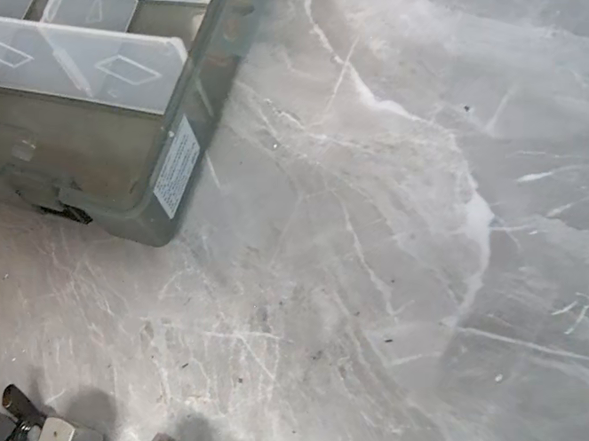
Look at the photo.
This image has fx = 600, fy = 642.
The actual distance between the spot at pixel x=444, y=273 and the spot at pixel x=275, y=301 is close to 6.6 cm.
The estimated depth of the spot at pixel x=209, y=378 from the camera is 24.0 cm.
From where the picture was taken, the spot at pixel x=437, y=251 is about 24.8 cm away.
Relative to the camera, the spot at pixel x=310, y=369 sits at a depth of 23.6 cm.
The camera sees the spot at pixel x=152, y=285 at a depth of 26.1 cm.
Relative to the camera, the spot at pixel x=275, y=301 sits at a depth of 24.9 cm.
